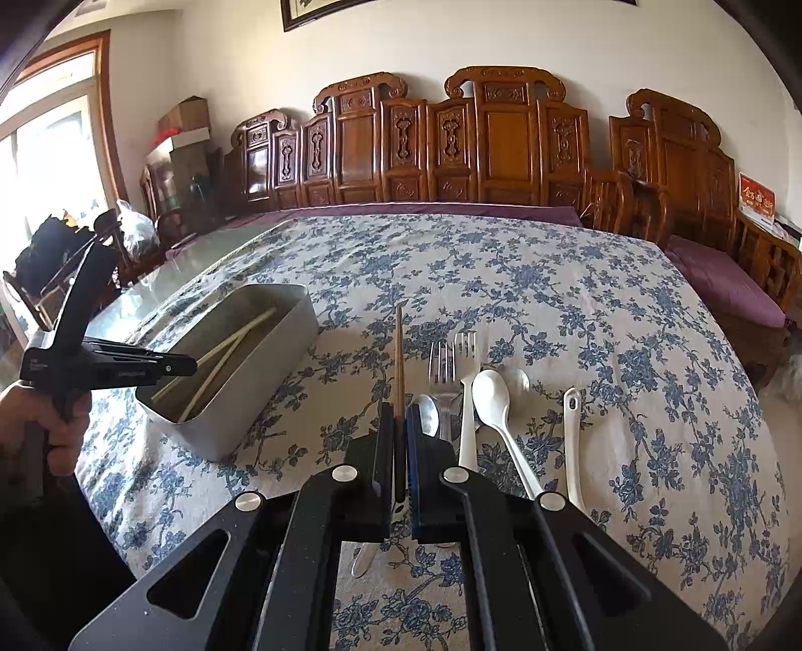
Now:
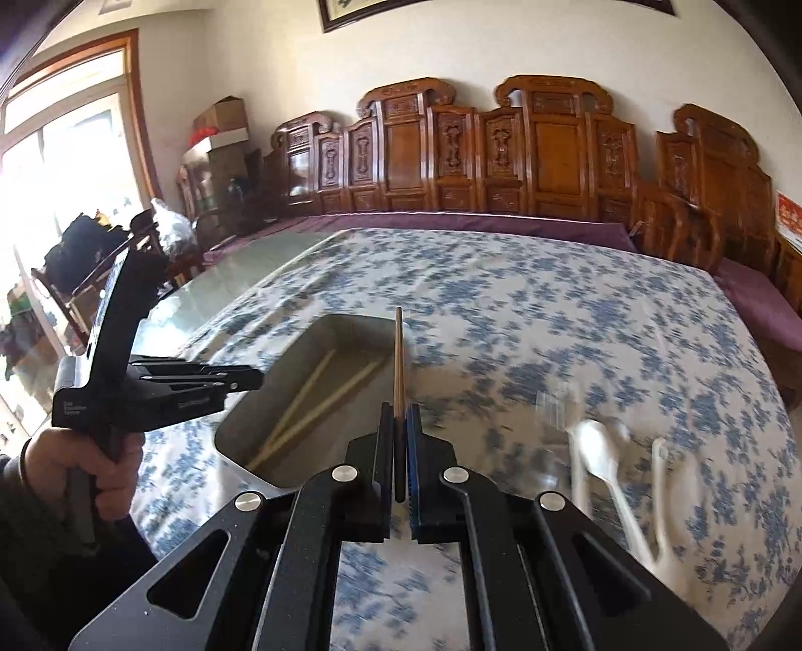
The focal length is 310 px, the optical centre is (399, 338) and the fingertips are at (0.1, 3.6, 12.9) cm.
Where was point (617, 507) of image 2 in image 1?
[514, 461]
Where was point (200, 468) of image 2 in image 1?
[132, 428]
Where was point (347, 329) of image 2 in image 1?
[261, 296]
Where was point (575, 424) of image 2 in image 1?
[471, 375]
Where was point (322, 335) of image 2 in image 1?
[241, 305]
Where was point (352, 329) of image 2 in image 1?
[265, 295]
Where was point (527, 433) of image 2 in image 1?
[418, 384]
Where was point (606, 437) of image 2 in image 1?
[501, 387]
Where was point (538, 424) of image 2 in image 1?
[430, 375]
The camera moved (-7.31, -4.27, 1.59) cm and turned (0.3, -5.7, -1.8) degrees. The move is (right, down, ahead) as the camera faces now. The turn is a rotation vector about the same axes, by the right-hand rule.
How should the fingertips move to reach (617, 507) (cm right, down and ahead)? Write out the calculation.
Match in image 1: (514, 461)
Lens distortion: too large to triangulate
Depth ≈ 16.6 cm
Right of the camera ≈ 16.8 cm
Down from the camera ≈ 13.1 cm
Offset = (right, down, depth) - fingertips = (16.8, 13.1, 16.6) - (0.1, 3.6, 12.9) = (16.7, 9.5, 3.7) cm
Would the fingertips close on that exact spot? no
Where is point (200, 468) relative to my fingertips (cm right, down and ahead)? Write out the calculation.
Match in image 1: (132, 428)
Lens distortion: too large to triangulate
Depth ≈ 25.6 cm
Right of the camera ≈ -21.0 cm
Down from the camera ≈ 13.9 cm
Offset = (right, down, depth) - fingertips = (-21.0, 13.9, 25.6) - (0.1, 3.6, 12.9) = (-21.1, 10.3, 12.7) cm
Would the fingertips close on that exact spot? no
